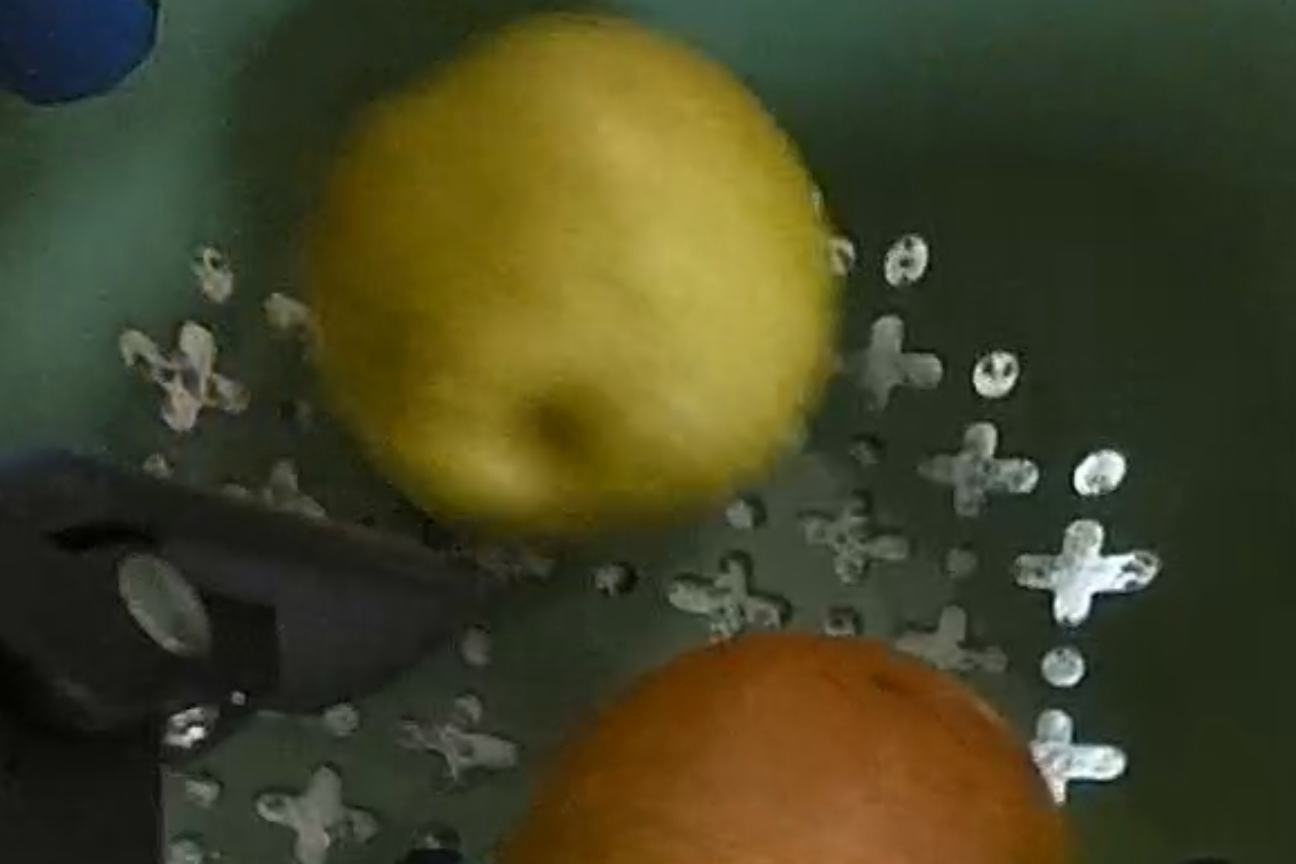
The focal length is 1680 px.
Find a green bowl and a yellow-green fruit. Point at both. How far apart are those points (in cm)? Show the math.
Green bowl: pixel (1165, 233), depth ≈ 20.6 cm
Yellow-green fruit: pixel (569, 274), depth ≈ 17.2 cm
Difference in the image plane ≈ 7.0 cm
Depth difference = 20.6 − 17.2 = 3.4 cm
Distance = √(difference in the image plane² + depth difference²) = √(7.0² + 3.4²) = 7.8 cm
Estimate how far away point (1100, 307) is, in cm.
22.0
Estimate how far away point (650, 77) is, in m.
0.179
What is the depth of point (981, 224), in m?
0.227
